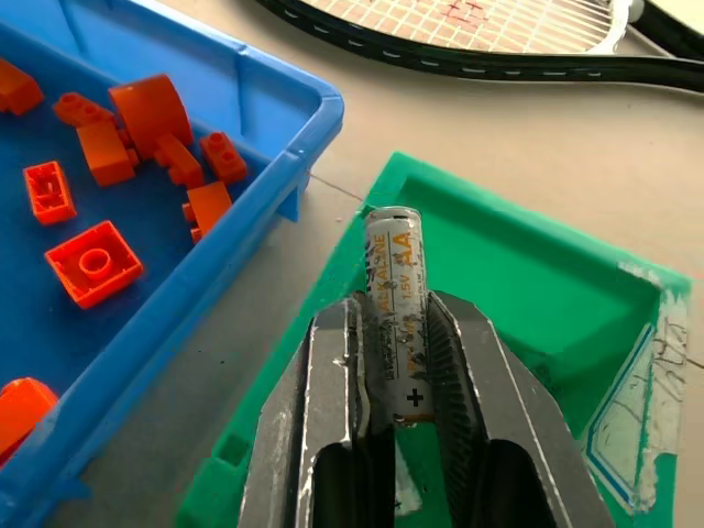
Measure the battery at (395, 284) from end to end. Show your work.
Actual size ≈ 4.7 cm
Endpoints: (392, 207), (403, 422)
Apparent size = sqrt((403 - 392)^2 + (422 - 207)^2) = 215 px
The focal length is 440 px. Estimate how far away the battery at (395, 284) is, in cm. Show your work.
Distance from the camera = focal length * actual size / apparent size = 440 * 4.7 / 215 = 9.6 cm
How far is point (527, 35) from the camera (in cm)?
33.6
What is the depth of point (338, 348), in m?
0.073
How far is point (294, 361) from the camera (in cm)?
7.5
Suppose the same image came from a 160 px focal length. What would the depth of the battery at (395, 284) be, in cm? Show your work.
Distance from the camera = focal length * actual size / apparent size = 160 * 4.7 / 215 = 3.5 cm
